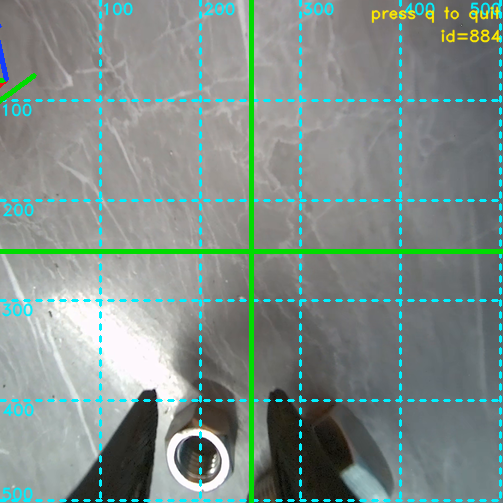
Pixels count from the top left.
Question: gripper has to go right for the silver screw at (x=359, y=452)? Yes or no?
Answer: Yes.

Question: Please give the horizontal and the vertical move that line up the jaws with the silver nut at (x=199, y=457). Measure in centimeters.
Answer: Left: 0.4 cm; down: 2.4 cm.

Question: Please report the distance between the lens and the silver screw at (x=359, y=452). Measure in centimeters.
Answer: 8.4 cm.

